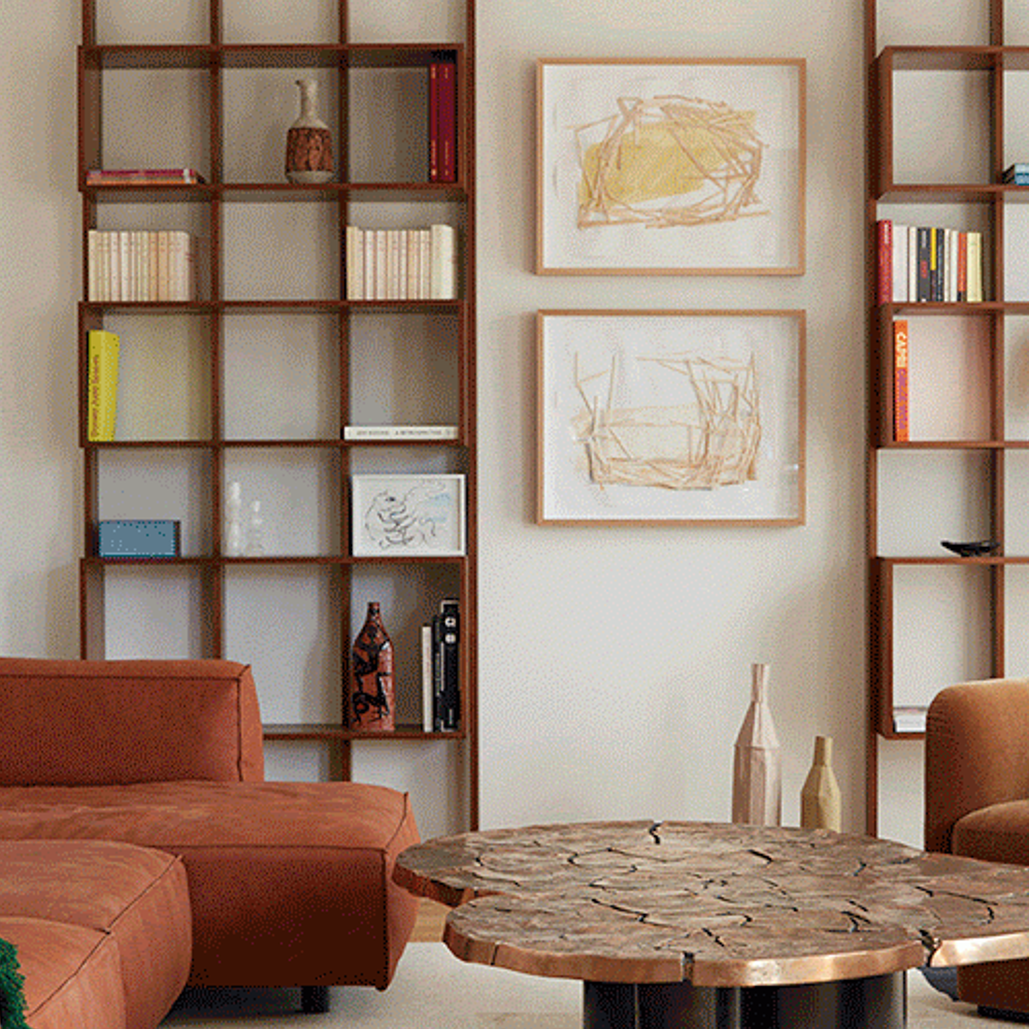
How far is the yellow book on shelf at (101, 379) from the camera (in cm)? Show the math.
Endpoints: (101, 328), (100, 442)
Actual span ≈ 32.0 cm
Span in pixels = √((101 - 100)² + (442 - 328)²) = 114 px
Focal length ≈ 1930 px
Depth = focal length × actual span / span in pixels = 1930 × 32.0 / 114 = 541.8 cm
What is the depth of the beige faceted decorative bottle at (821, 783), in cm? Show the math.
Endpoints: (821, 735), (821, 830)
Actual span ≈ 21.2 cm
Span in pixels = 830 - 735 = 95 px
Depth = focal length × actual span / span in pixels = 1930 × 21.2 / 95 = 430.7 cm
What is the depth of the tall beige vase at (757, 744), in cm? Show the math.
Endpoints: (757, 663), (757, 825)
Actual span ≈ 38.0 cm
Span in pixels = 825 - 663 = 162 px
Depth = focal length × actual span / span in pixels = 1930 × 38.0 / 162 = 452.7 cm
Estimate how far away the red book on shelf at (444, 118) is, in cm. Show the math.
Endpoints: (442, 56), (444, 182)
Actual span ≈ 35.5 cm
Span in pixels = √((444 - 442)² + (182 - 56)²) = 126 px
Depth = focal length × actual span / span in pixels = 1930 × 35.5 / 126 = 543.8 cm
